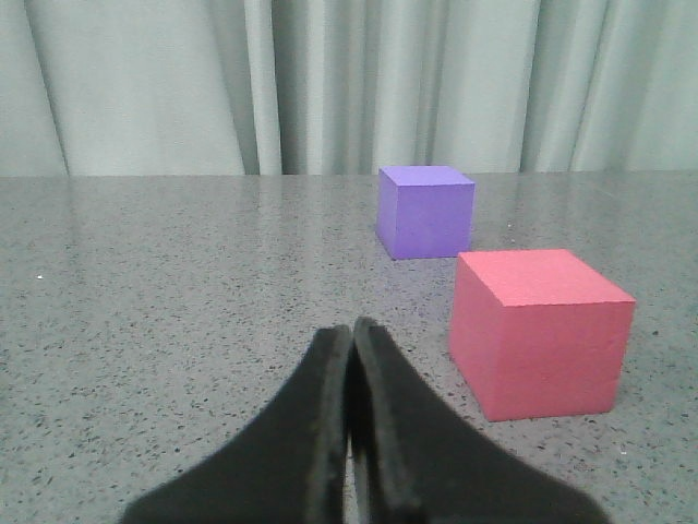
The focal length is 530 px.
Supposing the image were spun a quarter turn four times, would the pink-red block at (541, 324) lie to the right or left of the purple cube at (425, 201)?
right

If I pad the canvas so the pink-red block at (541, 324) ends up centred, which side needs no padding, left or right?
left

With one ping from a sonar on the camera, would it pick up the echo off the pink-red block at (541, 324) after the one off the purple cube at (425, 201)?
no

If the arm drove the camera straight at either of the purple cube at (425, 201) or the pink-red block at (541, 324) at the same speed, which would leave less time to stop before impact?
the pink-red block

Reading the photo as a north-up map, which of the purple cube at (425, 201) or the pink-red block at (541, 324) would you reach first when walking in from its southern edge?
the pink-red block

